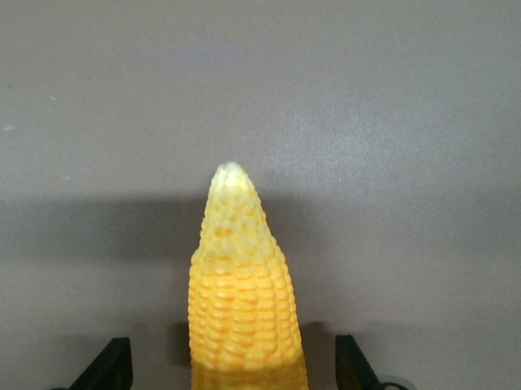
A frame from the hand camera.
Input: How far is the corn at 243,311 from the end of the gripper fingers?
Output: 1.9in.
